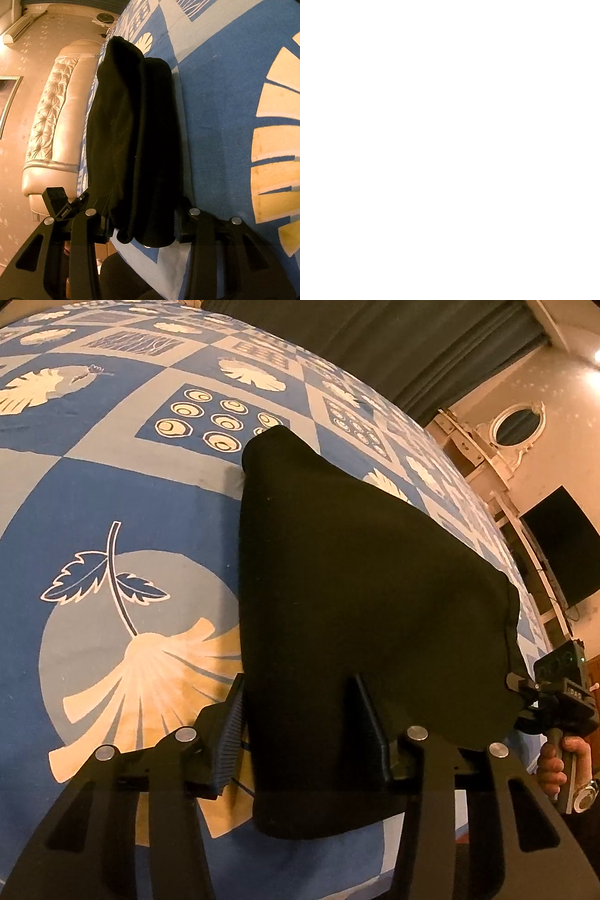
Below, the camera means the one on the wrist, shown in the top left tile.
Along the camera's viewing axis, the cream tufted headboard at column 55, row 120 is 104.9 centimetres out.
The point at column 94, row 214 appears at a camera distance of 7.3 centimetres.
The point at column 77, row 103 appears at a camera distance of 112.4 centimetres.
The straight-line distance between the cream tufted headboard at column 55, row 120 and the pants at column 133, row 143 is 129.8 centimetres.
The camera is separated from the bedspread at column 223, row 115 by 8.1 centimetres.
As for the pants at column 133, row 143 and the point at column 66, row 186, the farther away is the point at column 66, row 186.
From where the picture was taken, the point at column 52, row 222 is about 6.0 centimetres away.
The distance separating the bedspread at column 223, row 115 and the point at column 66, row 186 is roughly 115.8 centimetres.
